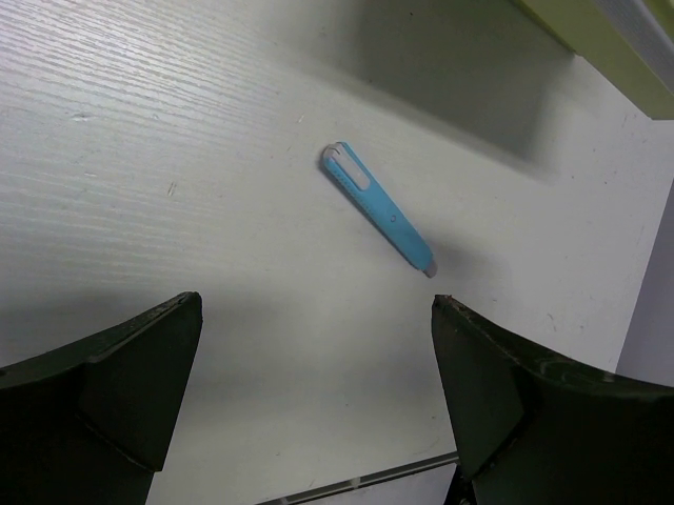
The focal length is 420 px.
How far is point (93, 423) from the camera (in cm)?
8.3
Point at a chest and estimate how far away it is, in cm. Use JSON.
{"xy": [590, 42], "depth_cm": 20.1}
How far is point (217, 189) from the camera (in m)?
0.220
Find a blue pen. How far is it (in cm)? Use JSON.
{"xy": [377, 209], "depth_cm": 27.1}
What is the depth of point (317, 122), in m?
0.243
